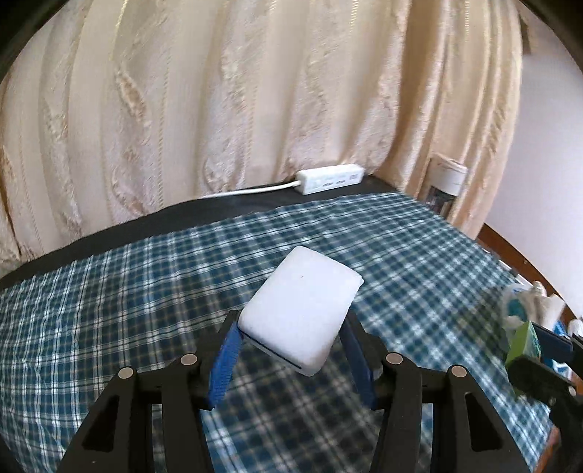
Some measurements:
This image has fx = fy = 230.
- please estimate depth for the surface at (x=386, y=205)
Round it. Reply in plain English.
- Approximately 47 cm.
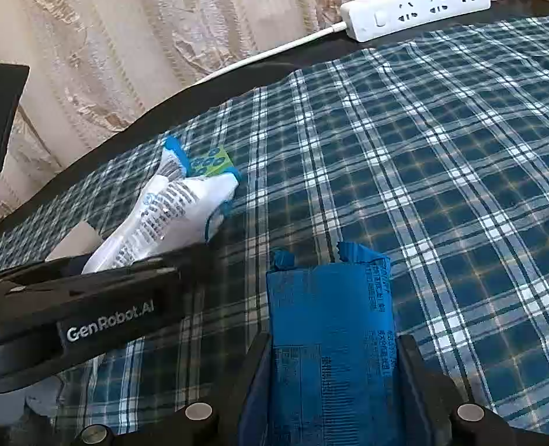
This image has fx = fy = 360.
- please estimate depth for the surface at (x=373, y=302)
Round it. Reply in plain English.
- Approximately 11 cm.
